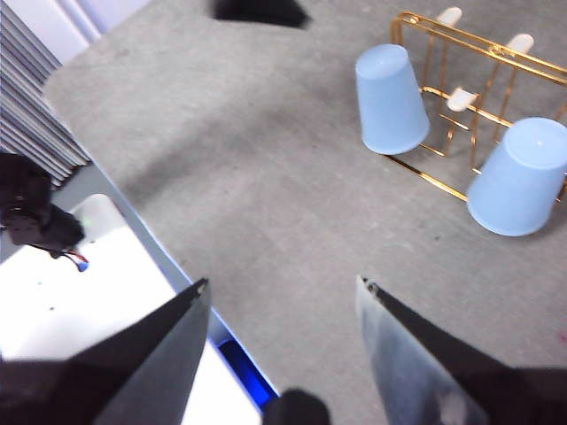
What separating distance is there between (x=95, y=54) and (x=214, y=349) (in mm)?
637

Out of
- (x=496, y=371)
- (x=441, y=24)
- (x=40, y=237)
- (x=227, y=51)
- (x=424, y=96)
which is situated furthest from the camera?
(x=227, y=51)

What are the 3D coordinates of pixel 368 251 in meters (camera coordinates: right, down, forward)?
(0.095, 0.050, 0.491)

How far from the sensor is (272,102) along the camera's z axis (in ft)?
2.081

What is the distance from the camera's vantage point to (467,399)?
0.072 metres

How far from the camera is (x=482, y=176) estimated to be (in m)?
0.407

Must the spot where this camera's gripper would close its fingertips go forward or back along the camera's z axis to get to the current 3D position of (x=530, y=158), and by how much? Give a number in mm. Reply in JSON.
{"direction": "forward", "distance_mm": 218}

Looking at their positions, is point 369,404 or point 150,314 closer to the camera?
point 150,314

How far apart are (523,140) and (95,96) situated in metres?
0.691

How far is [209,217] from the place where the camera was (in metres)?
0.561

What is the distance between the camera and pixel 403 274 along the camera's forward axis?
0.469m

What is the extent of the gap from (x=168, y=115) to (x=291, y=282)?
1.203 ft

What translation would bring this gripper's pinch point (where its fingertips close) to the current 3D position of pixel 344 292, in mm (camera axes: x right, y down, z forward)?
(63, 67, 351)

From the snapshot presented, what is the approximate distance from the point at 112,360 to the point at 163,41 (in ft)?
2.610

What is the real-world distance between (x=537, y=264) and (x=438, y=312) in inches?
4.79

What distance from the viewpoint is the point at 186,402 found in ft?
0.361

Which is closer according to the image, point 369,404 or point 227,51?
point 369,404

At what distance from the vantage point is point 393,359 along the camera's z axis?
0.103 meters

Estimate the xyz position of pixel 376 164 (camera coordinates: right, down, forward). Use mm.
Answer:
(116, -64, 544)

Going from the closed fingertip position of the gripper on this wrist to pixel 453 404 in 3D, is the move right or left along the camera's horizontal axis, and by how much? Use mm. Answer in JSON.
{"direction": "right", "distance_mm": 30}

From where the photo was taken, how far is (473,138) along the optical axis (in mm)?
488

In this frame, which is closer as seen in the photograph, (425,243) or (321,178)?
(425,243)

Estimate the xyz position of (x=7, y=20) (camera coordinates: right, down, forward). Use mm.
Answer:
(-886, -597, 1240)

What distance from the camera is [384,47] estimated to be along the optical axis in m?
0.427

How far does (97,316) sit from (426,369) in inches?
21.02

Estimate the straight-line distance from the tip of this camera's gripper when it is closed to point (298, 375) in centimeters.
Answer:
35.5

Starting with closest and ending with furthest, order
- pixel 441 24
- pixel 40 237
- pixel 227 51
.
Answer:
1. pixel 441 24
2. pixel 40 237
3. pixel 227 51
